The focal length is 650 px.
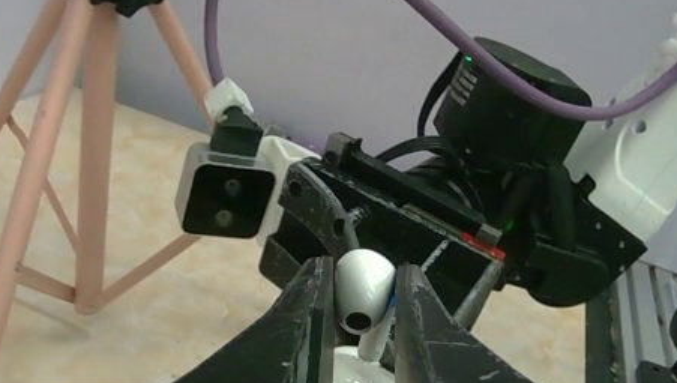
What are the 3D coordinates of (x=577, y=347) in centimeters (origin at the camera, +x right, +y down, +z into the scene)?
(22.8, 14.9, 60.8)

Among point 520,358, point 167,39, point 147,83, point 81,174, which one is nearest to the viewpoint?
point 167,39

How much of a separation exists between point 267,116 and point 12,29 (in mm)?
317

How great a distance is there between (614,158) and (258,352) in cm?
30.1

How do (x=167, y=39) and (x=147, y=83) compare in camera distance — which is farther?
(x=147, y=83)

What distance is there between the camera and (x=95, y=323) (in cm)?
50.4

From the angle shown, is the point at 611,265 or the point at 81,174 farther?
the point at 81,174

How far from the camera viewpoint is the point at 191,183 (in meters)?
0.31

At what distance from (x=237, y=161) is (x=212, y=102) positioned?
0.04 metres

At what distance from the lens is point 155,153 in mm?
765

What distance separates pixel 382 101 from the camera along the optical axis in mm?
814

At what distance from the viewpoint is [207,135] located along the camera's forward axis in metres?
0.84

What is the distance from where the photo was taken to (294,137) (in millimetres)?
873

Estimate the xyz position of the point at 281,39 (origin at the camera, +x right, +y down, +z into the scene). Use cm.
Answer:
(-7.1, -19.1, 82.3)

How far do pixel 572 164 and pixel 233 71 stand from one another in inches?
23.13

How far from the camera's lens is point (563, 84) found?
0.33 meters

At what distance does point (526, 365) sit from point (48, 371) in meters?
0.39

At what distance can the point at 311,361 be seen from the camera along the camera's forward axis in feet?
0.37

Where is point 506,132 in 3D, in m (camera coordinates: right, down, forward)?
(0.086, -0.030, 0.330)

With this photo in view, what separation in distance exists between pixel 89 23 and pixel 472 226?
22.9 centimetres

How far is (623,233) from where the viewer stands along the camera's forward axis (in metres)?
0.35

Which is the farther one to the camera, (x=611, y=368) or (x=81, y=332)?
(x=611, y=368)

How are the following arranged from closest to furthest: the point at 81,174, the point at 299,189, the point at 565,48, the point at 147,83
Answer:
the point at 299,189 → the point at 81,174 → the point at 565,48 → the point at 147,83
